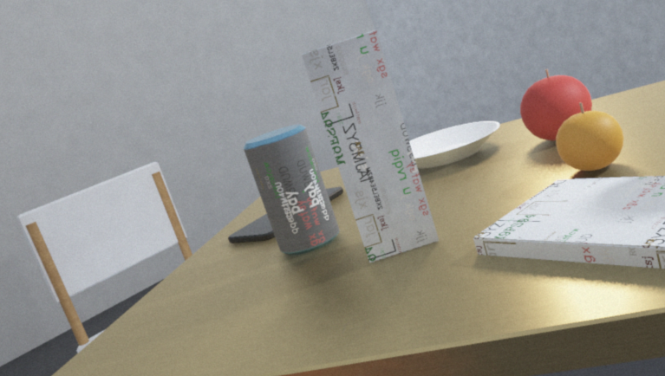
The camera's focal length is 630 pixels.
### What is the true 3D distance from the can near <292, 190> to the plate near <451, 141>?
0.356m

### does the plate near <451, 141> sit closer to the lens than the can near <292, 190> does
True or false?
false

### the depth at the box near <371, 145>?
0.528m

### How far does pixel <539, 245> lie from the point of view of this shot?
0.442m

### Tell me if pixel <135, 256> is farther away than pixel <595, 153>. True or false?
true

